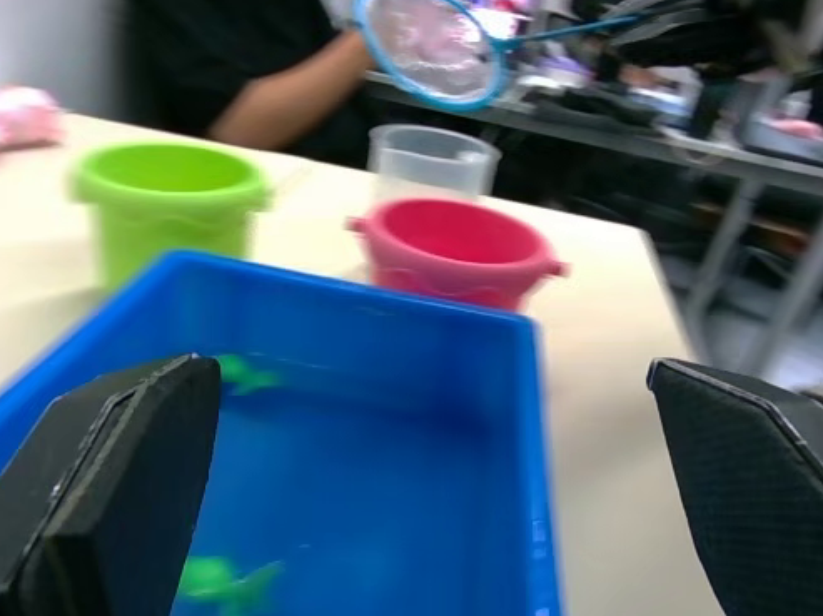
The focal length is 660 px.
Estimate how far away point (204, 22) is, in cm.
87.0
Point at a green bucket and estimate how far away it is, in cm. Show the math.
Pixel: (161, 196)
Endpoints: (98, 221), (264, 178)
Size in the image = sqrt((264 - 98)^2 + (221 - 178)^2) = 171 px
Actual size ≈ 10.2 cm
Distance = focal length * actual size / size in the image = 660 * 10.2 / 171 = 39.4 cm
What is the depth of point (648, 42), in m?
0.386
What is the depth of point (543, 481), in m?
0.233
